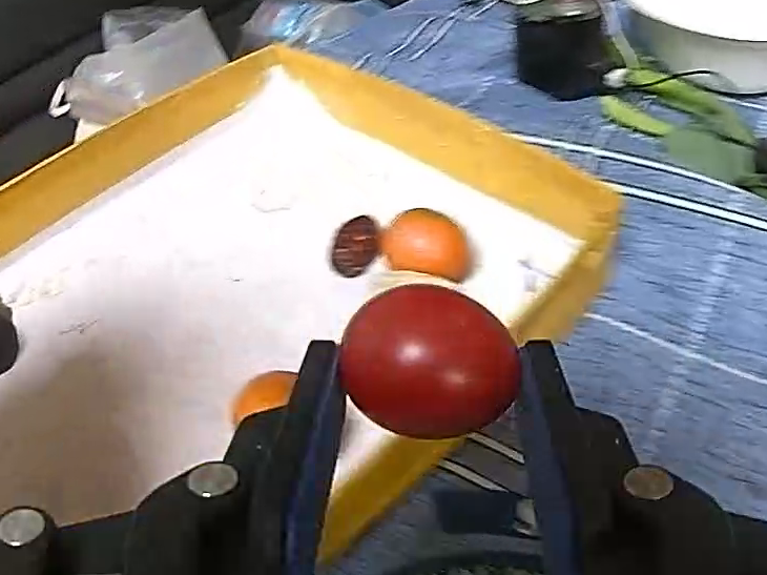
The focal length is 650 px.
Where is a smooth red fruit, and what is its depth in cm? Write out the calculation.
Pixel: (430, 366)
Opposite edges: (367, 303), (487, 423)
Size in the image = sqrt((487 - 367)^2 + (423 - 303)^2) = 170 px
True size ≈ 2.9 cm
Depth = focal length * true size / size in the image = 650 * 2.9 / 170 = 11.1 cm
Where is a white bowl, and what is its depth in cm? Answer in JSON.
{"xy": [745, 0], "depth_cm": 40.1}
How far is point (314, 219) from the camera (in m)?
0.303
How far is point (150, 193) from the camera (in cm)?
32.4
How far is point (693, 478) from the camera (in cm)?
18.6
